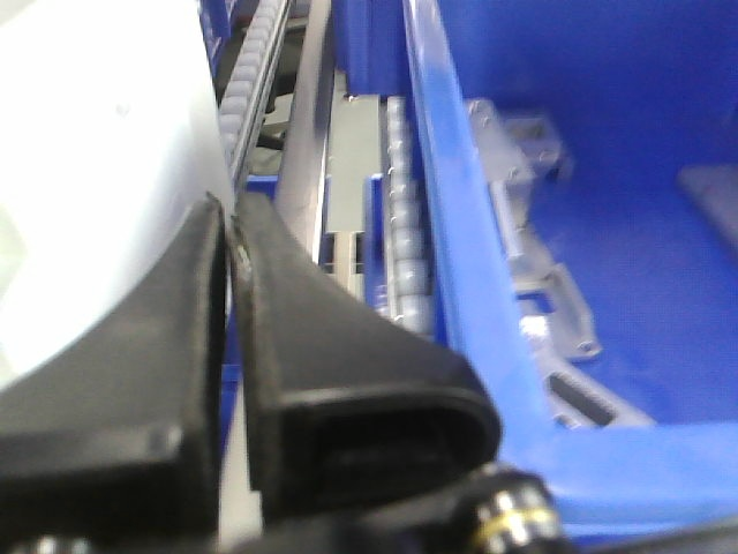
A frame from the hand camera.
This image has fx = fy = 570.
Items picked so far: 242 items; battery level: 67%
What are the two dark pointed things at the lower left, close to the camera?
They look like the black fingers of the gripper.
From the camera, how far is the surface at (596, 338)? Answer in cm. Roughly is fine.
33 cm.
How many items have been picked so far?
So far, 242 items have been picked.
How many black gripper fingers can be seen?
Two
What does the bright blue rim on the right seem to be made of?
Blue plastic
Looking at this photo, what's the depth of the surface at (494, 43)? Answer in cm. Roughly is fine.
46 cm.
